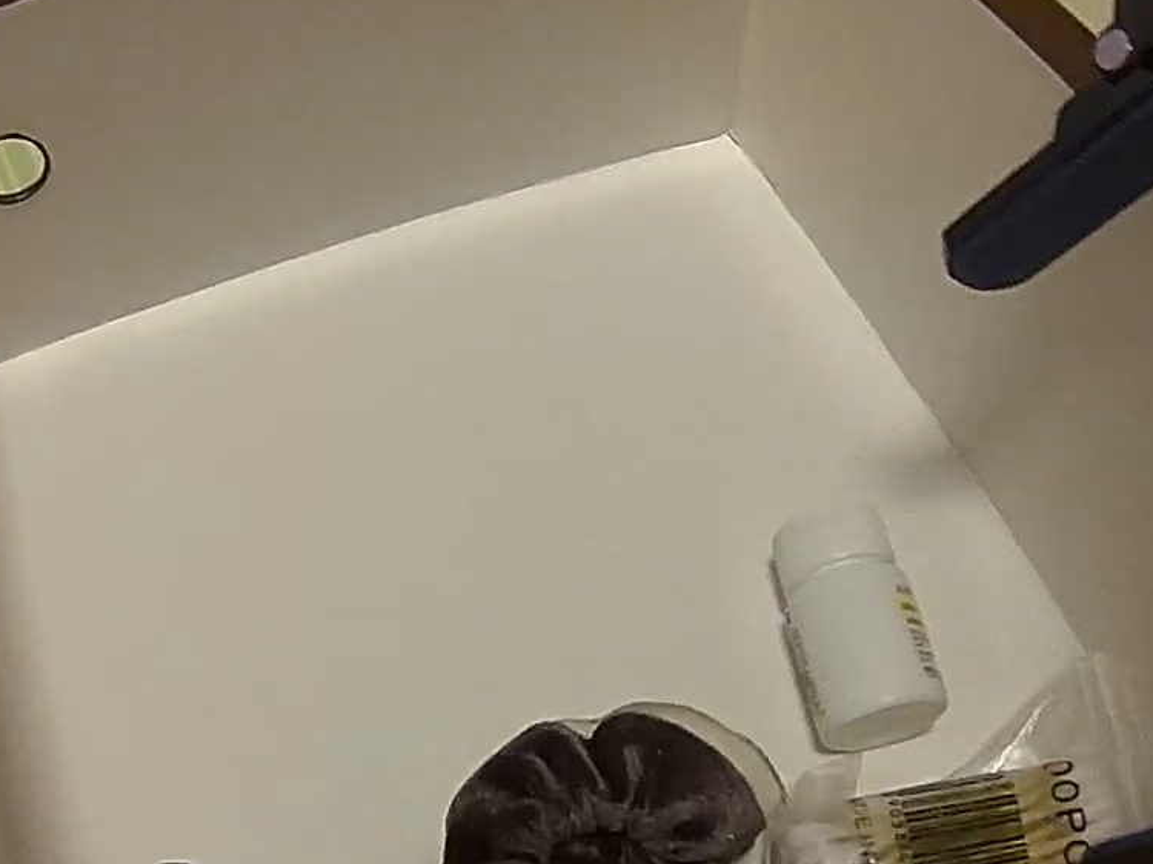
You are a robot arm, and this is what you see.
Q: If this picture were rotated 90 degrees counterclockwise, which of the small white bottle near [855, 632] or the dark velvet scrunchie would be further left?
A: the small white bottle
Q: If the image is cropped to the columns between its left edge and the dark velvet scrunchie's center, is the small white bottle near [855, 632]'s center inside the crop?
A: no
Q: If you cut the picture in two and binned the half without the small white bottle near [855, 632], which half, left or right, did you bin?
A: left
